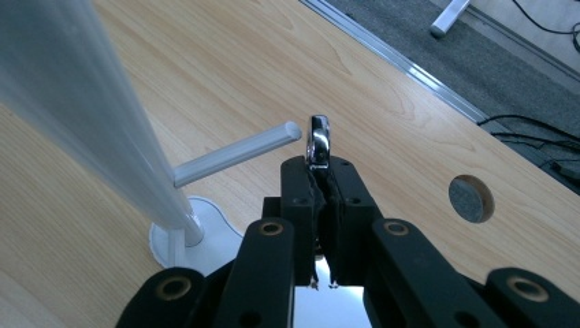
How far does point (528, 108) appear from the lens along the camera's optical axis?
4.015 ft

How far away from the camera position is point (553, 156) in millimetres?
1158

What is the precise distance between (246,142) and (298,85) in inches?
8.55

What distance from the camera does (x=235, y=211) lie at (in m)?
0.248

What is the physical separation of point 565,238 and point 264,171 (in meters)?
0.307

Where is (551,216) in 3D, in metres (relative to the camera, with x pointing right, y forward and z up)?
(0.270, 0.302, -0.053)

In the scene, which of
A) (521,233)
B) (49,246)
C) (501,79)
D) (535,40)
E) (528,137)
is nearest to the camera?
(49,246)

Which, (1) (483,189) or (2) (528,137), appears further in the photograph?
(2) (528,137)

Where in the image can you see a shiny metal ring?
[318,140]

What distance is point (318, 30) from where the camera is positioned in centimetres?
33.7

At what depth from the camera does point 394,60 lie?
118.3 cm

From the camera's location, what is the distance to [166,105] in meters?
0.271

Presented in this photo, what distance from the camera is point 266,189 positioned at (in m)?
0.259

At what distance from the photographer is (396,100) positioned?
1.053ft

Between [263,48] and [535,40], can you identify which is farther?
[535,40]

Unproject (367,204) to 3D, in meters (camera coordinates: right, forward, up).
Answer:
(0.021, 0.079, -0.011)

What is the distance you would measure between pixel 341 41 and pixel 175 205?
0.284 metres

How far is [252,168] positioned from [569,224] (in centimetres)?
32.7
